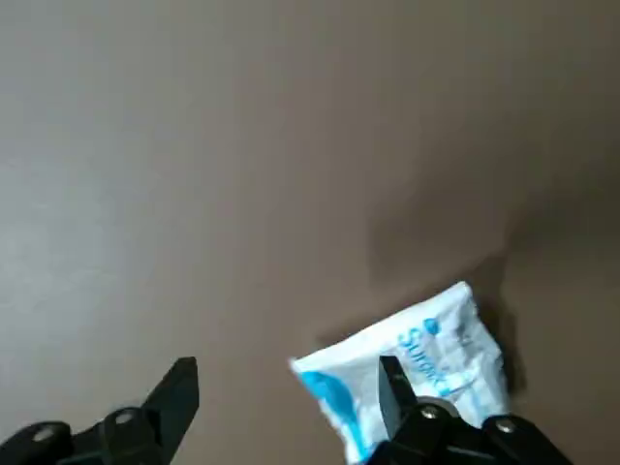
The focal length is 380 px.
the small packet seen at column 412, row 364 fingertip range	83 millimeters
